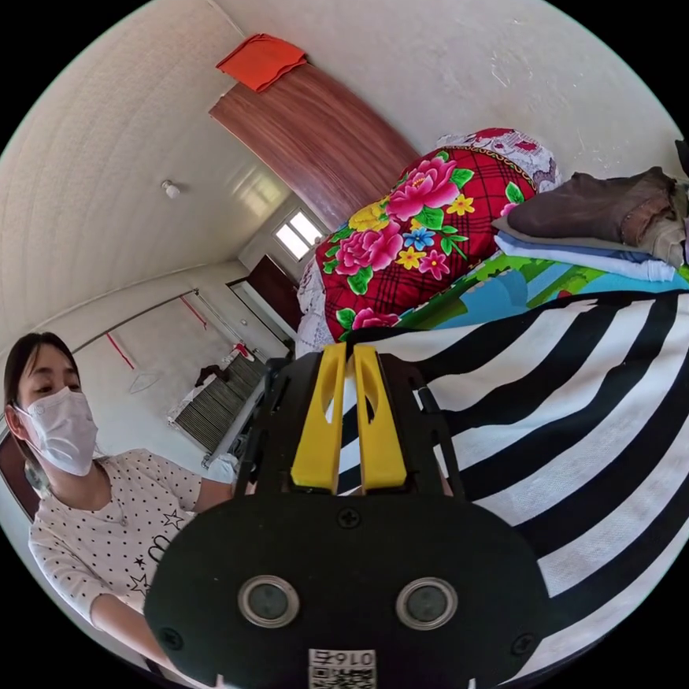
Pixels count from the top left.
The surface at (298, 269) or the surface at (410, 187), which one's closer? Answer: the surface at (410, 187)
does the surface at (187, 208) exceed 5 m in distance from the camera
True or false? Answer: false
Which is closer: the surface at (176, 400), the surface at (246, 412)? Answer: the surface at (176, 400)
Judging from the image, how far is the surface at (246, 412) from the surface at (187, 208)? I need it in metres. Answer: around 3.62 m
